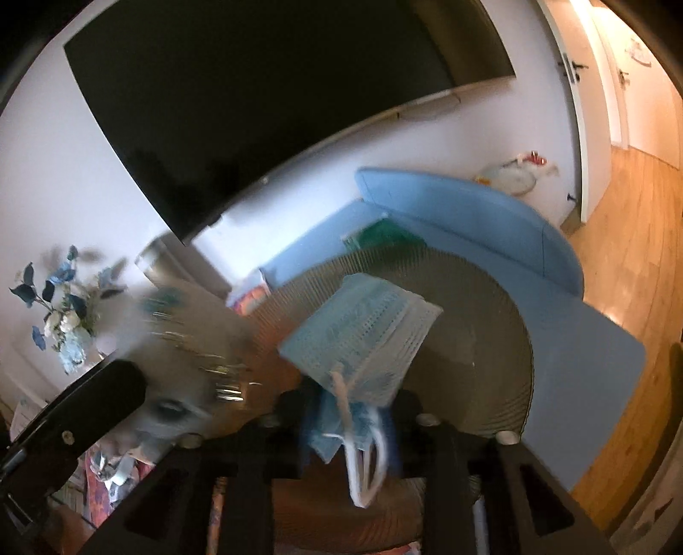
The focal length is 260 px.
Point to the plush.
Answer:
[179,336]

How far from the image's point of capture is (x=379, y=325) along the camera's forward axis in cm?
11.3

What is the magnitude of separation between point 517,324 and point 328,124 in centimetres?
39.3

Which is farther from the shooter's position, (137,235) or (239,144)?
(137,235)

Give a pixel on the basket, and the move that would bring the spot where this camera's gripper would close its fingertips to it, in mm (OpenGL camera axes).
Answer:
(503, 316), offset (112, 27, -34)

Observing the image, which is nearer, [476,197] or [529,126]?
[476,197]

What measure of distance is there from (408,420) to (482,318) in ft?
0.43

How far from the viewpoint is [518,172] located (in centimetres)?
63.2

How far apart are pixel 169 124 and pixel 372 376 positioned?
41.9 cm

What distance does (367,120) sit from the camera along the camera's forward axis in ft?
1.23

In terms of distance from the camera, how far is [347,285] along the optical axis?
13.0cm

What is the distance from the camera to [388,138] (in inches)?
19.85

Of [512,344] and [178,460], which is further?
[512,344]

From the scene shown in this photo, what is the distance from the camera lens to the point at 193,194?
32.4cm

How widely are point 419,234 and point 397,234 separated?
0.110 ft

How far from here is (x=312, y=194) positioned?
0.51m

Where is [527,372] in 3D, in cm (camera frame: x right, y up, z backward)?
(10.7, -4.1, -12.4)

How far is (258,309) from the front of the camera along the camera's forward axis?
0.28m

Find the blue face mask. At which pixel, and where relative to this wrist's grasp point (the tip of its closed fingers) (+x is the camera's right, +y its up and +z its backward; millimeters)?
[363, 328], offset (7, 25, 17)

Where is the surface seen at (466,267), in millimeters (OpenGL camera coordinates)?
(102, 30, -204)
